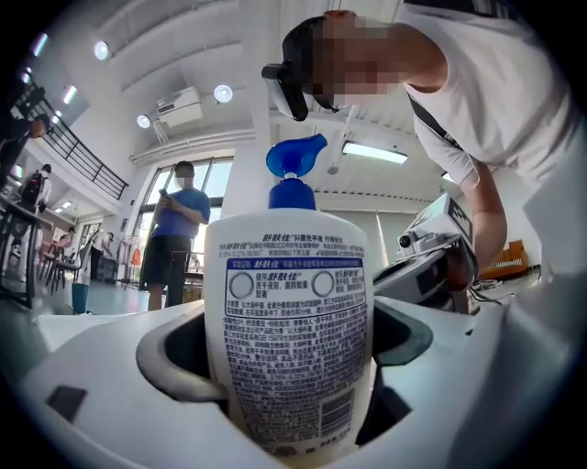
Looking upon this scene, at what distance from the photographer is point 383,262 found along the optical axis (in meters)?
3.338

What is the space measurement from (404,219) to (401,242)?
16.874 ft

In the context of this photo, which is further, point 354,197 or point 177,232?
point 354,197

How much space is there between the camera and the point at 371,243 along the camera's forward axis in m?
3.470

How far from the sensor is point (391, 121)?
1.515 meters

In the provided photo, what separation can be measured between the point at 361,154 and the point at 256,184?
257.7 centimetres

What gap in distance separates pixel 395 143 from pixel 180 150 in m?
6.185

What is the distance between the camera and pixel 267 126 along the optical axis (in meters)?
1.538

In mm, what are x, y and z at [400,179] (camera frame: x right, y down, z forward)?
(2809, -1428, 2950)

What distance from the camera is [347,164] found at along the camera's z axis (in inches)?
102.77

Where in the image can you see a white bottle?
(294, 340)

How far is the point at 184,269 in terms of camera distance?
322 millimetres

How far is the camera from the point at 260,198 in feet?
10.951

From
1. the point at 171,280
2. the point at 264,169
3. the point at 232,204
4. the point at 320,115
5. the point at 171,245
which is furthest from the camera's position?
the point at 232,204

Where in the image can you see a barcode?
(332, 419)

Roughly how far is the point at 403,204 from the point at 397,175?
1587 millimetres

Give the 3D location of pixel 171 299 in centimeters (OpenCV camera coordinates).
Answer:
(-32.0, 17.3, 27.5)

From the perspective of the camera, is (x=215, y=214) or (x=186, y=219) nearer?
(x=186, y=219)

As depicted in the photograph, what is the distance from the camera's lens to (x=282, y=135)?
198.4 cm
